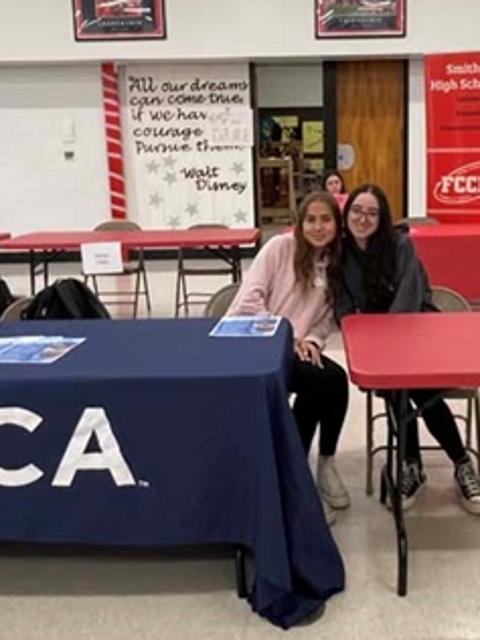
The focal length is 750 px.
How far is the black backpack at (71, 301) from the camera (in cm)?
296.3
